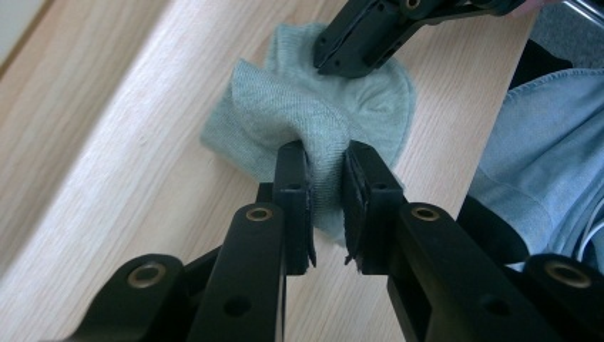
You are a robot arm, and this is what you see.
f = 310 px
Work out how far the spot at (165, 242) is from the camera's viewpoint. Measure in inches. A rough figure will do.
5 in
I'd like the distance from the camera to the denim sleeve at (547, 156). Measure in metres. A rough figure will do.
0.23 m
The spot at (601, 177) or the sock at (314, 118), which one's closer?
the sock at (314, 118)
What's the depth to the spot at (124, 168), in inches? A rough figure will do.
5 in
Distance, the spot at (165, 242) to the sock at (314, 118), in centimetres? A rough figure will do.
9 cm
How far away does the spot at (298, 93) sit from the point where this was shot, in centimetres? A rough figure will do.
10 cm
